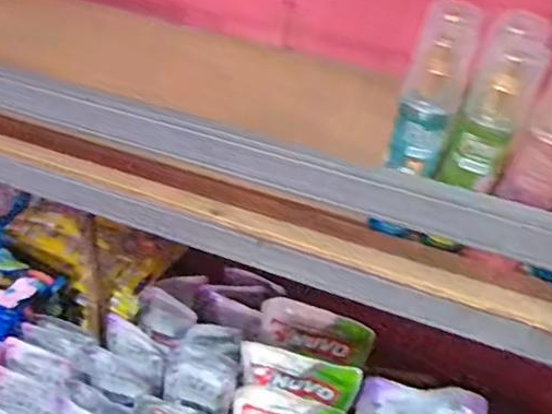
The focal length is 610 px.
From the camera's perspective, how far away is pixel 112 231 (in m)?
0.75

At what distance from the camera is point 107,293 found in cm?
77.7

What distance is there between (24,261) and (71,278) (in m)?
0.06

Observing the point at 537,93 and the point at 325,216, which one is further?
the point at 325,216

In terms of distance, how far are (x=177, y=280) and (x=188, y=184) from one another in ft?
1.14

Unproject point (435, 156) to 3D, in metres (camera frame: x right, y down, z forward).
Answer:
(0.108, -0.035, 0.430)

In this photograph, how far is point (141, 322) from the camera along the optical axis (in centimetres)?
82.3

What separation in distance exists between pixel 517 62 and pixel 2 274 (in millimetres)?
619

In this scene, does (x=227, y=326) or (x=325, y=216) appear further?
(x=227, y=326)

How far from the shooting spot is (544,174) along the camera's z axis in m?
0.42

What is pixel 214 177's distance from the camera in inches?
18.60

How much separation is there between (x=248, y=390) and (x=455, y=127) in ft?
1.20

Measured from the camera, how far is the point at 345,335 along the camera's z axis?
2.367 ft

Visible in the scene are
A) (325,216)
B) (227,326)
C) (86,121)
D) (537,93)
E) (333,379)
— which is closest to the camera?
(537,93)

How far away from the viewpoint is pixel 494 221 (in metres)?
0.45

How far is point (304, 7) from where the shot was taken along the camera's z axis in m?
0.69

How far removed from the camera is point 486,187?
0.43 meters

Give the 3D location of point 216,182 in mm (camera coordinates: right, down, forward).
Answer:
(-48, -19, 476)

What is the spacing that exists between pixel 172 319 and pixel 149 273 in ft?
0.21

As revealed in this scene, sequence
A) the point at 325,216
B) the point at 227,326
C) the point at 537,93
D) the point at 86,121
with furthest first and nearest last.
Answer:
the point at 227,326 → the point at 325,216 → the point at 86,121 → the point at 537,93

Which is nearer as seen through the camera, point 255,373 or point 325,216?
point 325,216

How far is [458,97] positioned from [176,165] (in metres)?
0.21

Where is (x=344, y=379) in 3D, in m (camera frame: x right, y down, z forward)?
(0.072, 0.187, 0.670)
